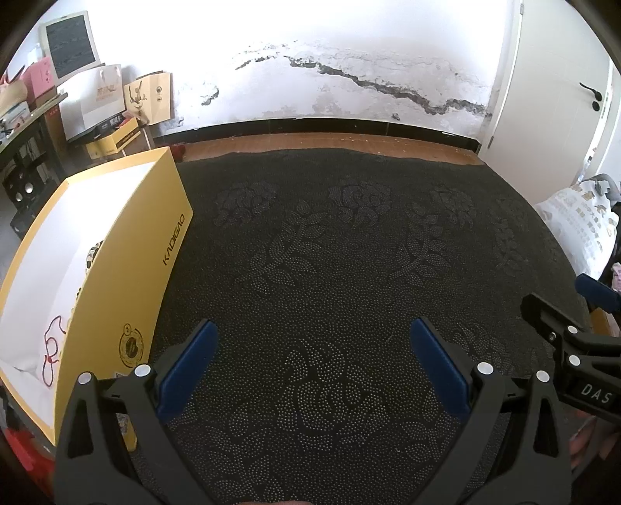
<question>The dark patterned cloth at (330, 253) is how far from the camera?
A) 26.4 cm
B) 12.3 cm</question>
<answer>A</answer>
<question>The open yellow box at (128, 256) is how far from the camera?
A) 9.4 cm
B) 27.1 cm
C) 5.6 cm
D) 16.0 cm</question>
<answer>D</answer>
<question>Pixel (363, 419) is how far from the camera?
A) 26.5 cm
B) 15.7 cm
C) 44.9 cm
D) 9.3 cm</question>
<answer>B</answer>
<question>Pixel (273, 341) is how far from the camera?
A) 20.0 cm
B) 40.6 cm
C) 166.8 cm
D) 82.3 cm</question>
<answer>A</answer>
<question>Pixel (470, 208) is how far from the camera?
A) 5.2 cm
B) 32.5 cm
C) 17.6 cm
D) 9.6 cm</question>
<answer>B</answer>
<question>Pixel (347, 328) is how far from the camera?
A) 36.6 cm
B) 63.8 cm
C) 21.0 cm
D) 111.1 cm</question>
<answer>C</answer>
